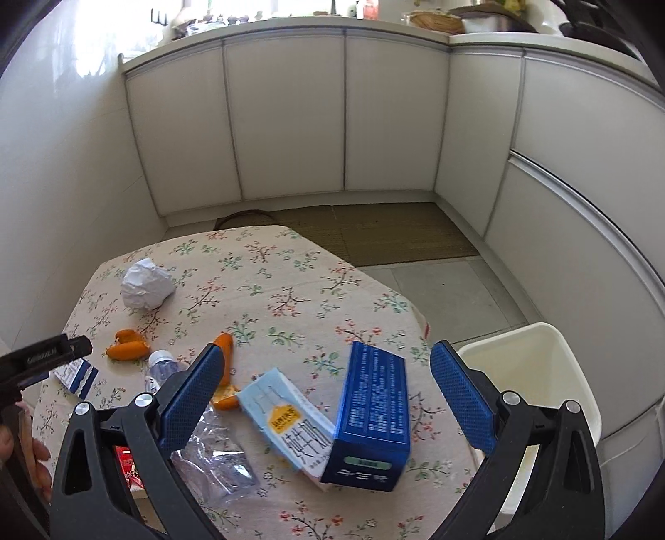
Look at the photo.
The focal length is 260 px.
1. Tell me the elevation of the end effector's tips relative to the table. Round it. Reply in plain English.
The tips are 14cm up.
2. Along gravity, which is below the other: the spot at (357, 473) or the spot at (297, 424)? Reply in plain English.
It's the spot at (297, 424).
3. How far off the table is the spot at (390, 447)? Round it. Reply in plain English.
It's 7cm up.
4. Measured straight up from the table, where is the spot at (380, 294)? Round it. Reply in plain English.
It's 0cm up.
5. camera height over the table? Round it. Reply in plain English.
It's 25cm up.
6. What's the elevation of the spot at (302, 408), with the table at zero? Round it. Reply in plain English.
Its height is 3cm.
